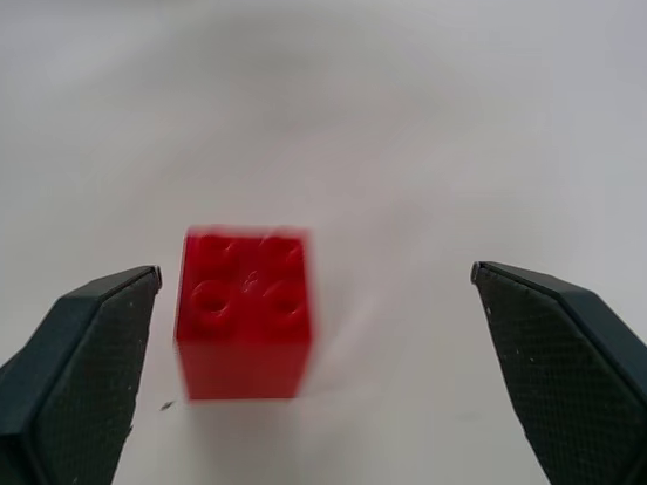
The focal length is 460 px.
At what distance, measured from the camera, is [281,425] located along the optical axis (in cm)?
12.9

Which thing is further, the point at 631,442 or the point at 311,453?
the point at 311,453

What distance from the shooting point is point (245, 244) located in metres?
0.12

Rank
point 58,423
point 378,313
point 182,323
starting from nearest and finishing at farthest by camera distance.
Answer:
1. point 58,423
2. point 182,323
3. point 378,313

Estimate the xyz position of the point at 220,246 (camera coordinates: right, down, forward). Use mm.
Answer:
(-26, 1, 118)

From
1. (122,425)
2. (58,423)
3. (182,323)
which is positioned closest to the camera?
(58,423)

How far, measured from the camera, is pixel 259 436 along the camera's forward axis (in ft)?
0.41

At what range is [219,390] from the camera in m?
0.13

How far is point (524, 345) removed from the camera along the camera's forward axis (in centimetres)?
8.6

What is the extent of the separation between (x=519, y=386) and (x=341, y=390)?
2.39 inches

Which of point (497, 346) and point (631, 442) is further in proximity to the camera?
point (497, 346)

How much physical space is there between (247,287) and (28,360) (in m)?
0.06

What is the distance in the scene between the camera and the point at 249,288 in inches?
4.42

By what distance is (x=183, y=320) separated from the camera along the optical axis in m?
0.10

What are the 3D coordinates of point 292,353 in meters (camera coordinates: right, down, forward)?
(-0.007, 0.026, 0.110)

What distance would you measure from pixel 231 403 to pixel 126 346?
5.9cm

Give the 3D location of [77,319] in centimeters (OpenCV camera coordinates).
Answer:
(-3.7, 1.2, 6.8)

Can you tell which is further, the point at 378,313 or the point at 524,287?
the point at 378,313

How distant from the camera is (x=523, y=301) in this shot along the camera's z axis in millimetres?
86

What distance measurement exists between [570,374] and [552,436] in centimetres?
1.2

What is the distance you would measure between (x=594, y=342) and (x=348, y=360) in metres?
0.08

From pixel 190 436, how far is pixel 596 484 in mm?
94

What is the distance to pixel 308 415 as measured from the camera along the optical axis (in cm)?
13.2
